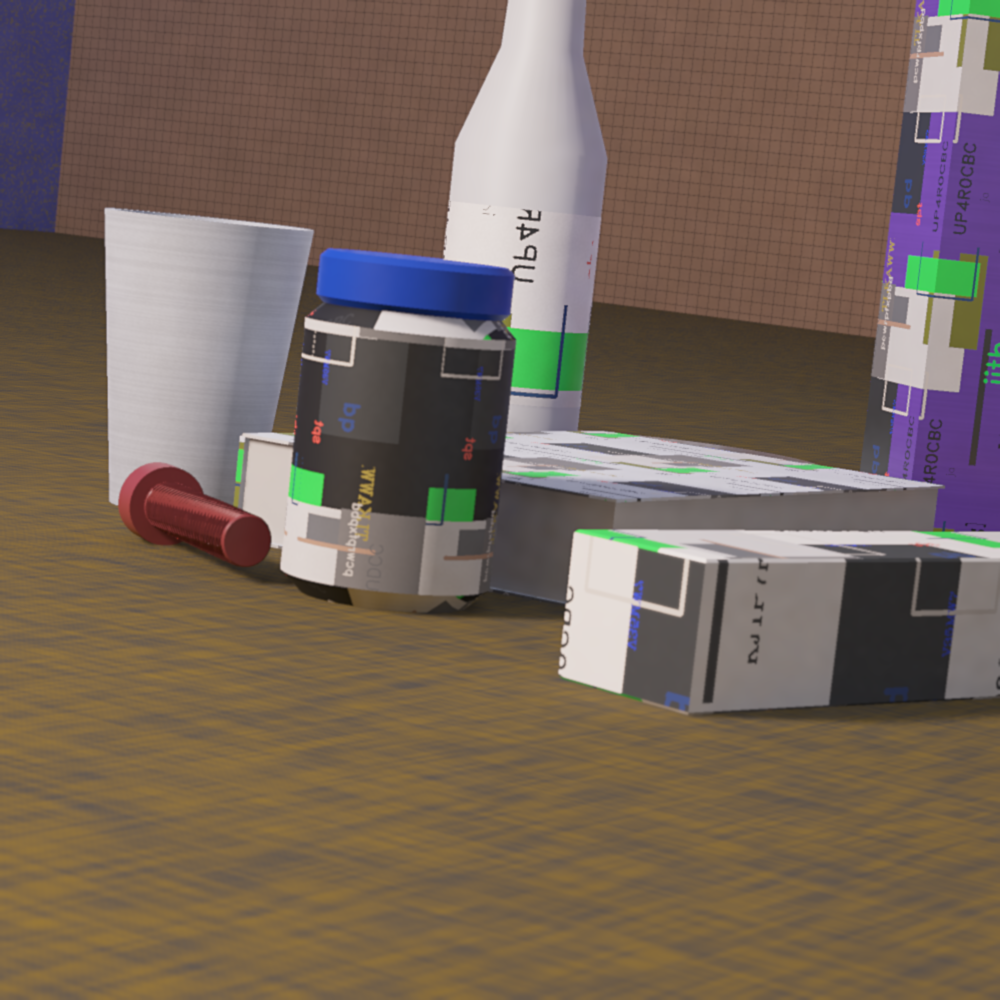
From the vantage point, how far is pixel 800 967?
46.0 centimetres

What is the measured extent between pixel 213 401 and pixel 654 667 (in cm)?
31.1

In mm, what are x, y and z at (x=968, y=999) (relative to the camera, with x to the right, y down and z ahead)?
(74, 79, 452)

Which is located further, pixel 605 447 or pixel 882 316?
pixel 882 316

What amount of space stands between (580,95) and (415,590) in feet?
1.197

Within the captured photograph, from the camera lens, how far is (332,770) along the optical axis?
22.66 inches

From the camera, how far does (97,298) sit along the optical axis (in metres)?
2.417

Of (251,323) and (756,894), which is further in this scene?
(251,323)

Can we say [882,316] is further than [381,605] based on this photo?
Yes

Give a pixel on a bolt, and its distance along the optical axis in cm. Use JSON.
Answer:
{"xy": [190, 516], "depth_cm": 84.8}

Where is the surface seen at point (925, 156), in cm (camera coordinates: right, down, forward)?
(16.2, -13.1, 108.7)

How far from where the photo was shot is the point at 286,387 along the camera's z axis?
5.316 feet

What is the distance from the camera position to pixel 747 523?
904 millimetres

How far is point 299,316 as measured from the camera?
2.483 metres

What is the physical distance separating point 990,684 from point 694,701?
0.367 feet

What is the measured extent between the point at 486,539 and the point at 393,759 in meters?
0.224

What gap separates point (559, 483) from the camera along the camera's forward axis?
2.840ft

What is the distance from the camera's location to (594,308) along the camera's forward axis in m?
3.510
